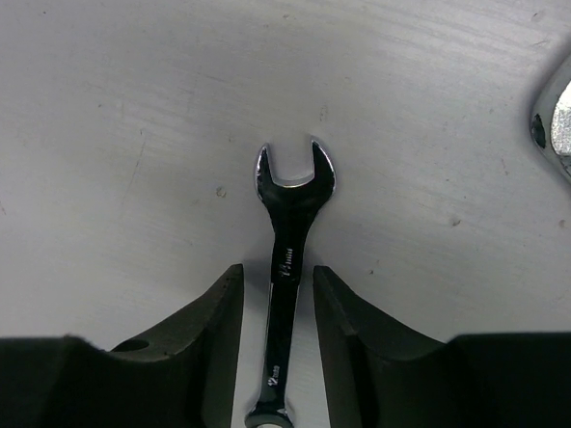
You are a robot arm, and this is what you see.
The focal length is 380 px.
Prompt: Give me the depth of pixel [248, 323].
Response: Around 0.161 metres

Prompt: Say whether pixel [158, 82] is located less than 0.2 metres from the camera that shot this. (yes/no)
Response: Yes

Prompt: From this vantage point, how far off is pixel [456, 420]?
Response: Around 0.039 metres

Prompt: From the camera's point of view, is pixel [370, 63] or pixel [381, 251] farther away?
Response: Pixel [381, 251]

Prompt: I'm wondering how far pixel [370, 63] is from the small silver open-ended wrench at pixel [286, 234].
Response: Around 0.065 metres

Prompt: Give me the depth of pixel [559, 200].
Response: Around 0.127 metres

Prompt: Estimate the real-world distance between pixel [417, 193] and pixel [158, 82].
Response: Around 0.096 metres

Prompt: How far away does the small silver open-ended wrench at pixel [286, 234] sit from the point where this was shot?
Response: Around 0.141 metres

